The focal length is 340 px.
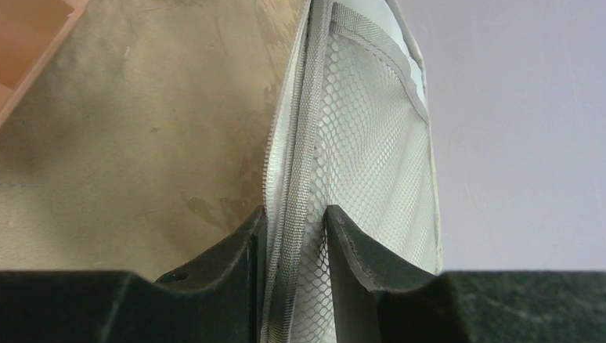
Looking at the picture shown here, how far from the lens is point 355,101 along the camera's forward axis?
17.1 cm

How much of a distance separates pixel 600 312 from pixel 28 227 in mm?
213

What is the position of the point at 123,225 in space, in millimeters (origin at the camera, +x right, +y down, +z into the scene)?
(-107, 32, 201)

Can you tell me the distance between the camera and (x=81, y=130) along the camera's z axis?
193mm

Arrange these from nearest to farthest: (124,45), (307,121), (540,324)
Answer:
(540,324) < (307,121) < (124,45)

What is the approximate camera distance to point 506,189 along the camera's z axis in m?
0.49

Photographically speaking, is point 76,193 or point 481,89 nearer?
point 76,193

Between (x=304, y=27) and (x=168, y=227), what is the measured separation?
0.16 m

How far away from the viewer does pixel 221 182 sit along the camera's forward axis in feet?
0.87

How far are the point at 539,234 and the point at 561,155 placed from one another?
12.5cm

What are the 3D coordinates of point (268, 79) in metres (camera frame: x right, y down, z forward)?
(-0.033, -0.089, 0.332)

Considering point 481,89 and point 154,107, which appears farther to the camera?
point 481,89

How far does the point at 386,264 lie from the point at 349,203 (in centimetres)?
8.7

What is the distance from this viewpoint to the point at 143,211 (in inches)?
8.36

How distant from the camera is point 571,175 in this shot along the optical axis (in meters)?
0.44

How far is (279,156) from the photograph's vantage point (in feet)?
0.41

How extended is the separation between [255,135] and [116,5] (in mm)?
138

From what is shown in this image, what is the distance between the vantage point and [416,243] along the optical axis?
266mm

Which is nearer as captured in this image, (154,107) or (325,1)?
(325,1)

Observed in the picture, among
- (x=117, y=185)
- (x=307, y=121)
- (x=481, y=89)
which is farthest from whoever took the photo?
(x=481, y=89)

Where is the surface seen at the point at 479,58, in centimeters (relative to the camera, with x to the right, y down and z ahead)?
(22.6, -14.5, 43.5)

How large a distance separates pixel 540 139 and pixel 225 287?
1.637ft

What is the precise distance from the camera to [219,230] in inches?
9.99
